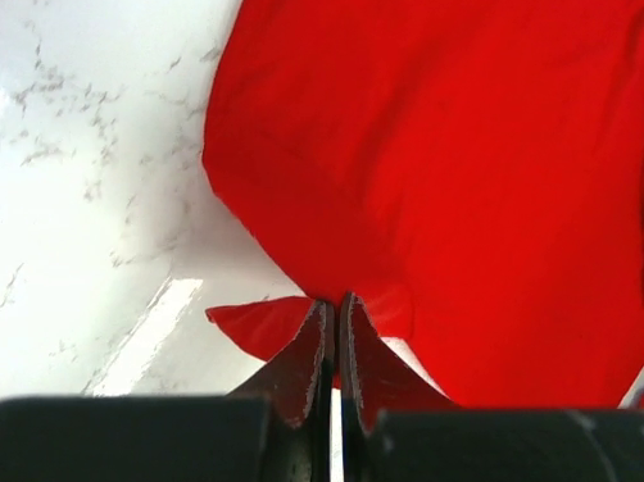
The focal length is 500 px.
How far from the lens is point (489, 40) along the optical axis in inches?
14.43

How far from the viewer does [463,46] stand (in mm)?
357

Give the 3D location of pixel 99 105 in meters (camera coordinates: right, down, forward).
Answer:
(-0.114, -0.070, 0.263)

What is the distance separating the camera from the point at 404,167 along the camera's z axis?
35.7 cm

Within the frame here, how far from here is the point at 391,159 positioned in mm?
350

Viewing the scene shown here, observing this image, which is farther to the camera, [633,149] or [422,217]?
[633,149]

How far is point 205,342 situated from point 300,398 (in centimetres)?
25.2

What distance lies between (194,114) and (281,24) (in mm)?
74

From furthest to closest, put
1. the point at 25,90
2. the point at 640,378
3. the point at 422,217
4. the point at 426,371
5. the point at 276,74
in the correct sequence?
the point at 640,378 → the point at 426,371 → the point at 422,217 → the point at 276,74 → the point at 25,90

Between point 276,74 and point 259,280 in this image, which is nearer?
point 276,74

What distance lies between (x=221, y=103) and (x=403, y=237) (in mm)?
160

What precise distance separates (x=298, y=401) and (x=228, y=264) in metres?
0.245

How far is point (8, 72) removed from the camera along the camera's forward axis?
24.3cm

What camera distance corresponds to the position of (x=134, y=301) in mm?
291

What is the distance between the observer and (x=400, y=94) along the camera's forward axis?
341 millimetres

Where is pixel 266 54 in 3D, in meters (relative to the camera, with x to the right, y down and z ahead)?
(-0.032, -0.109, 0.295)

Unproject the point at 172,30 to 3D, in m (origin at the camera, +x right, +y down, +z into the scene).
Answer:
(-0.080, -0.113, 0.272)

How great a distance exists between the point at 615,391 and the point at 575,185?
10.41 inches

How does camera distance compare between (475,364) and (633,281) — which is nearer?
(475,364)

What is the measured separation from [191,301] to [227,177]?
7.8 cm

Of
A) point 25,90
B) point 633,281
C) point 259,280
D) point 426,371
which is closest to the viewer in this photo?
point 25,90

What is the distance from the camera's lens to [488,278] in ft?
1.383

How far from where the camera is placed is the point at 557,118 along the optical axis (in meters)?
0.422
